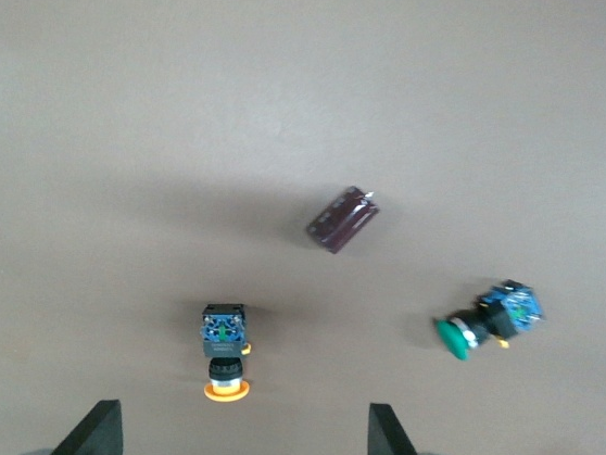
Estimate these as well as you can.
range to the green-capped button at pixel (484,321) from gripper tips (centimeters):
26
